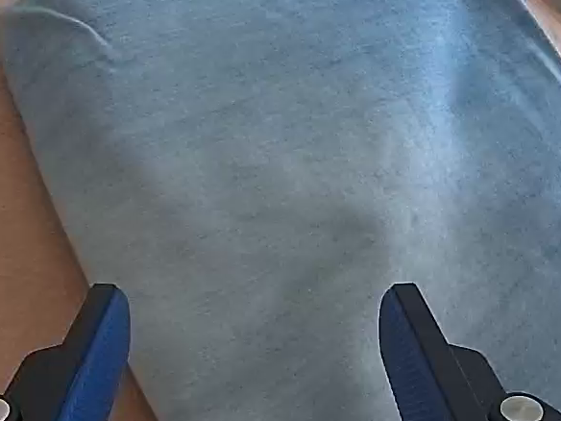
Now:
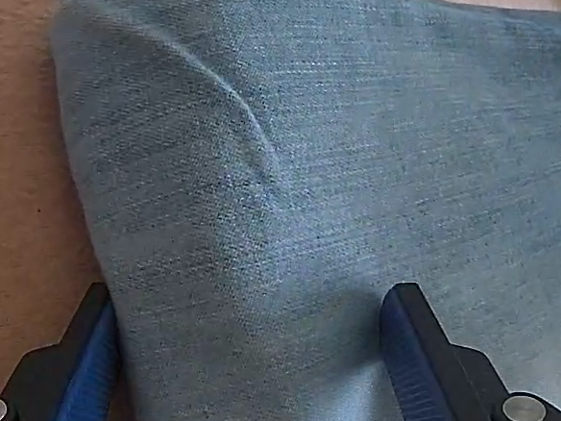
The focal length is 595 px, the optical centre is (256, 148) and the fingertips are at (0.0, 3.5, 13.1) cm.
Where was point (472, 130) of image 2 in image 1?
[287, 28]
